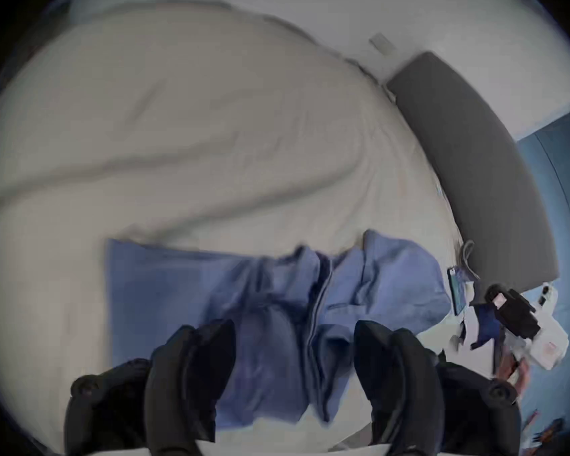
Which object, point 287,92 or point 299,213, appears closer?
point 299,213

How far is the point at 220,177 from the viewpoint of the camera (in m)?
0.18

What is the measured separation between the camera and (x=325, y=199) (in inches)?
9.90

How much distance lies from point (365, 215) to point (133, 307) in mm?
317

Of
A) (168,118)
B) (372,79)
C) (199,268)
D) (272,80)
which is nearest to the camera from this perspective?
(199,268)

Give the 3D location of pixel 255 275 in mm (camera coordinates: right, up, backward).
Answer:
(-27, -42, -165)

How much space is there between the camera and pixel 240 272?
16.2 cm

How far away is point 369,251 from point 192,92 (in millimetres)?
327

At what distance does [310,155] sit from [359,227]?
0.13m

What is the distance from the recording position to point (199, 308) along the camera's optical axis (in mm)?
136

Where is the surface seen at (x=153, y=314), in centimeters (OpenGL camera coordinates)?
(-10.2, -6.4, -11.5)

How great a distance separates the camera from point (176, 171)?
0.16 m

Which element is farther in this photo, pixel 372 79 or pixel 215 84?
pixel 372 79

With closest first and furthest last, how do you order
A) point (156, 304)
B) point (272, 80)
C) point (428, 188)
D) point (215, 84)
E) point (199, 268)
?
point (156, 304) < point (199, 268) < point (215, 84) < point (272, 80) < point (428, 188)

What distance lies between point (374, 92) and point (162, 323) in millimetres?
1113

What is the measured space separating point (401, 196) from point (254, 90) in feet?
1.26

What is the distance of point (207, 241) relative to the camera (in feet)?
0.52

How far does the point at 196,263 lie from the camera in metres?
0.15

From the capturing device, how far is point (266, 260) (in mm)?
178

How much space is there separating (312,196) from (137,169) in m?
0.20

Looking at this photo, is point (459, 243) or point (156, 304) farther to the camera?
point (459, 243)

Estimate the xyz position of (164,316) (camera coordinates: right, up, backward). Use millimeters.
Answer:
(-95, -66, -118)

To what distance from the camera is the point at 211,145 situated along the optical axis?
18.9 cm
